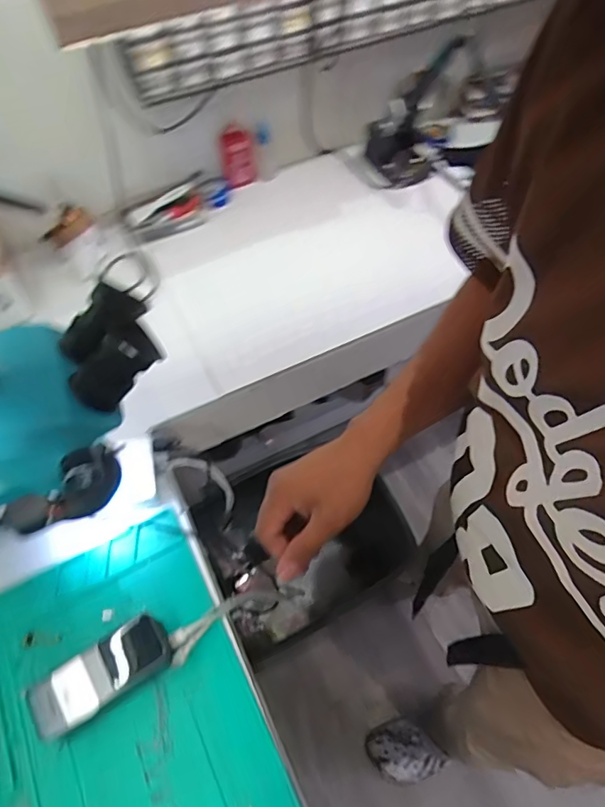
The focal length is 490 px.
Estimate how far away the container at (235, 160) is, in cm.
96.3
